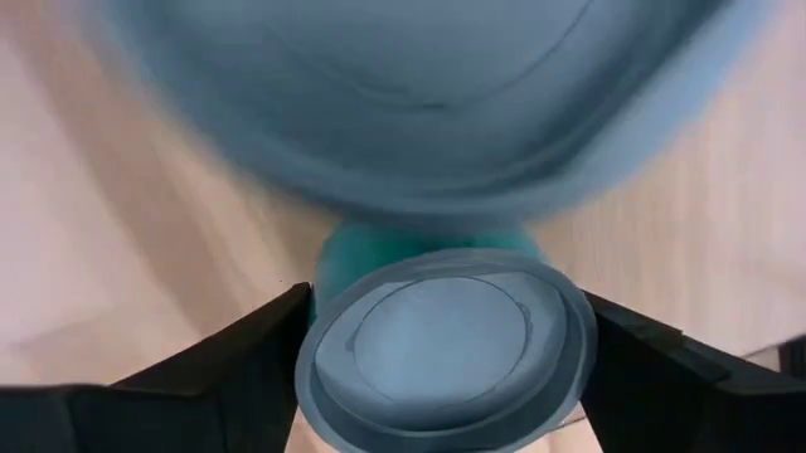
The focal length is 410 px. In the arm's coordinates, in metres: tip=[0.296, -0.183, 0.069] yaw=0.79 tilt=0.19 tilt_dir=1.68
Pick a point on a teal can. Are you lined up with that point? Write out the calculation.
Teal can: pixel (443, 346)
Spot straight below the gripper: (442, 297)
Error right in the picture ≈ -0.003 m
Error up in the picture ≈ -0.004 m
Picture right, in the arm's axes = (cos(yaw), sin(yaw)) = (cos(0.79), sin(0.79)) = (0.704, 0.710)
Picture up, in the arm's axes = (-sin(yaw), cos(yaw)) = (-0.710, 0.704)
Move = error right × picture right + error up × picture up = -0.003 × (0.704, 0.710) + (-0.004) × (-0.710, 0.704) = (0.001, -0.005) m
Target = tip + move = (0.296, -0.183) + (0.001, -0.005) = (0.297, -0.188) m
Length of the move = √(0.001² + (-0.005)²) = 0.005 m
Lined up (within 0.02 m)? 0.005 < 0.02, so yes
